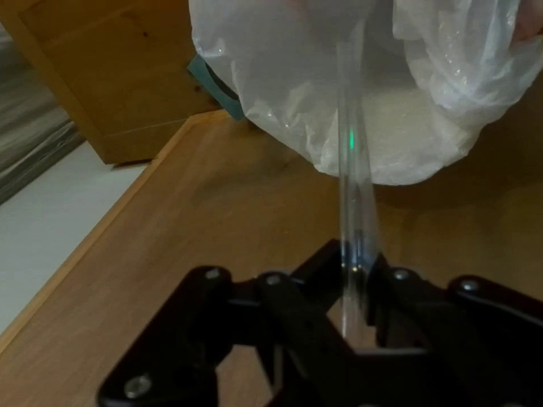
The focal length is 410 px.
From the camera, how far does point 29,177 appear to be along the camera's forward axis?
1.106 meters

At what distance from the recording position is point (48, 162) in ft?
3.750

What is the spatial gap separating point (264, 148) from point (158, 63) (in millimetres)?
328

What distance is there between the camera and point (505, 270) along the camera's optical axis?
0.296 metres

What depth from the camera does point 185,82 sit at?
0.781 m

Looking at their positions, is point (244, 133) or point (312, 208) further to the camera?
point (244, 133)

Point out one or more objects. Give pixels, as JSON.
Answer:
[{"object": "lid", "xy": [353, 169]}]

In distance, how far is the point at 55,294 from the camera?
1.653 ft

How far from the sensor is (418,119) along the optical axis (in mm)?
333

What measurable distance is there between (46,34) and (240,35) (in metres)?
0.714

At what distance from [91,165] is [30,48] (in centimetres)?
28.7

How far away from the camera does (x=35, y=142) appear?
1.124m

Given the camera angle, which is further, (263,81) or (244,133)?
(244,133)

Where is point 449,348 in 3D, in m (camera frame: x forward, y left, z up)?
(0.088, -0.038, -0.031)

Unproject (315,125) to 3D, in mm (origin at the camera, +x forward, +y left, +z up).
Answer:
(365, -39, 68)

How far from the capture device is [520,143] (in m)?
0.396

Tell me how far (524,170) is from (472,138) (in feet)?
0.380

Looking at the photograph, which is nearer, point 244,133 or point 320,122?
point 320,122
